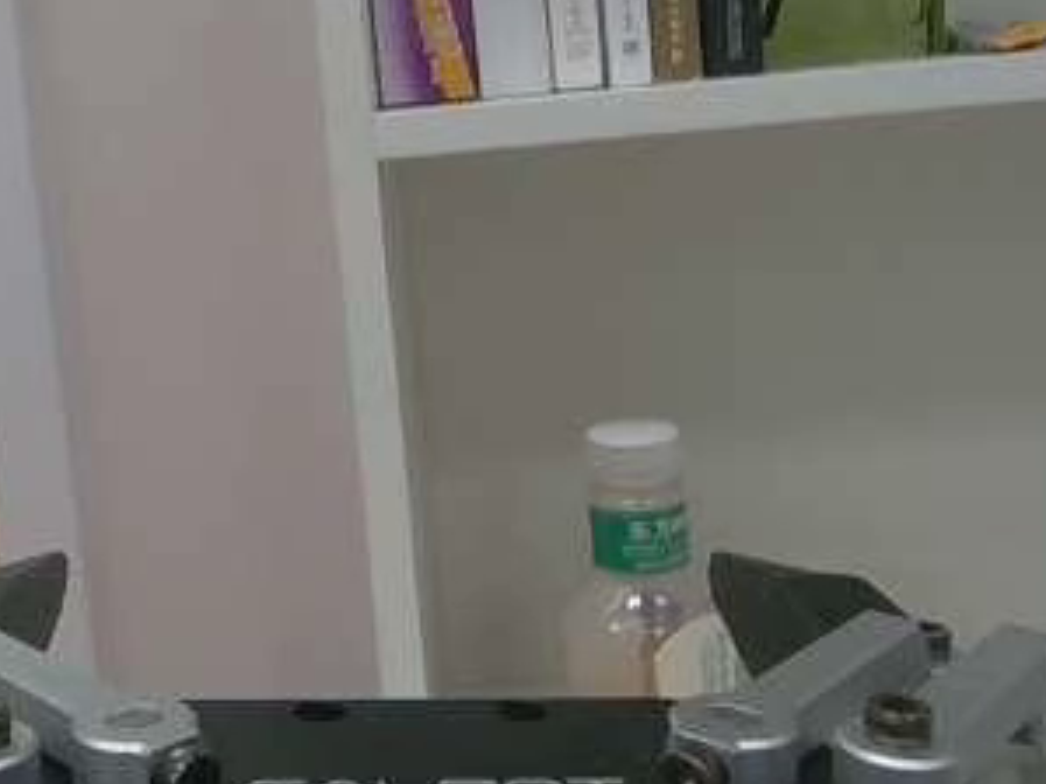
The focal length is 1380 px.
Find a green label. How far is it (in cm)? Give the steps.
Position in the image: (638, 540)
Edges: (594, 542), (688, 538)
Size in pixels = sqrt((688 - 594)^2 + (542 - 538)^2) = 94 px
Real size ≈ 3.9 cm
Depth = focal length * real size / size in pixels = 1380 * 3.9 / 94 = 57.3 cm
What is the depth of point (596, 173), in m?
0.766
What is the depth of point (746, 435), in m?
0.779
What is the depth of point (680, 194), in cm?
76.4
